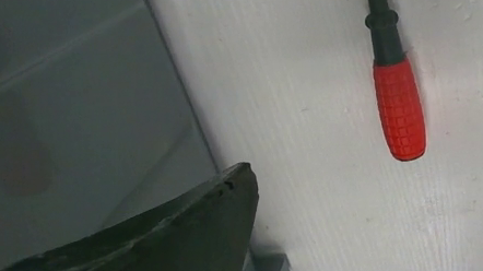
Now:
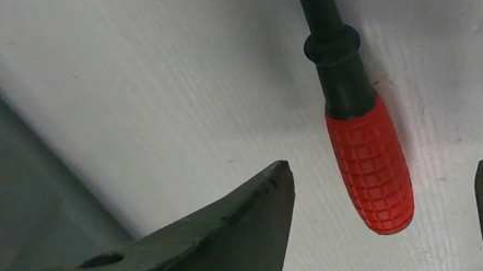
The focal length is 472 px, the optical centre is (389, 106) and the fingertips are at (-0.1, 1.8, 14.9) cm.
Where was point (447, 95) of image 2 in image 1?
[450, 64]
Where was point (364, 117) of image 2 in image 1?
[396, 65]
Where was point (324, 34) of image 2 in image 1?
[377, 11]
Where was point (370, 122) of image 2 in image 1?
[400, 69]
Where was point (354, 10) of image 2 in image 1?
[396, 1]
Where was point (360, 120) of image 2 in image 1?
[393, 67]
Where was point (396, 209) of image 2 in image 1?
[413, 138]
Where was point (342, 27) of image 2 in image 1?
[388, 10]
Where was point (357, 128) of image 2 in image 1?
[392, 72]
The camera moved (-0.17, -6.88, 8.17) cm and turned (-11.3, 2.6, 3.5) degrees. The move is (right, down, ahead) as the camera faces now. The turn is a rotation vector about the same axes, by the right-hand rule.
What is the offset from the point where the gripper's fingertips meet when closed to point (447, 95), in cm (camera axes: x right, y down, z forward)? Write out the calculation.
Same point in image 1: (450, 64)
Lens distortion: small
With the camera's turn undone = (450, 64) rotated by (11.3, -2.6, -3.5) degrees = (425, -35)
Parallax in y = -35 - 95 = -130 px
Pixels from centre = -35 - 106 = -141 px
Depth = (focal length * move down - pixels from centre * move ahead) / parallax = (472 * (-6.88) - (-141) * 8.17) / (-130) = (-3247.36 - (-1151.97)) / (-130) = -2095.39 / (-130) = 16.1 cm
Right of the camera = (x - centre x) * depth / focal length = (447 - 389) * 16.1 / 472 = 2.0 cm
Down from the camera = (y - centre y) * depth / focal length = (95 - 106) * 16.1 / 472 = -0.4 cm
Offset = (right, down, depth) - fingertips = (2.0, -0.4, 16.1) - (-0.1, 1.8, 14.9) = (2.1, -2.2, 1.2) cm
Would closing now pinch that exact spot? no
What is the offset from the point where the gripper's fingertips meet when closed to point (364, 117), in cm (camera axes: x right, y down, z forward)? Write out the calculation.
Same point in image 1: (396, 65)
Lens distortion: small
With the camera's turn undone = (396, 65) rotated by (11.3, -2.6, -3.5) degrees = (369, -31)
Parallax in y = -31 - 117 = -148 px
Pixels from centre = -31 - 106 = -137 px
Depth = (focal length * move down - pixels from centre * move ahead) / parallax = (472 * (-6.88) - (-137) * 8.17) / (-148) = (-3247.36 - (-1119.29)) / (-148) = -2128.07 / (-148) = 14.4 cm
Right of the camera = (x - centre x) * depth / focal length = (364 - 389) * 14.4 / 472 = -0.8 cm
Down from the camera = (y - centre y) * depth / focal length = (117 - 106) * 14.4 / 472 = 0.3 cm
Offset = (right, down, depth) - fingertips = (-0.8, 0.3, 14.4) - (-0.1, 1.8, 14.9) = (-0.7, -1.5, -0.5) cm
Would closing now pinch that exact spot? maybe
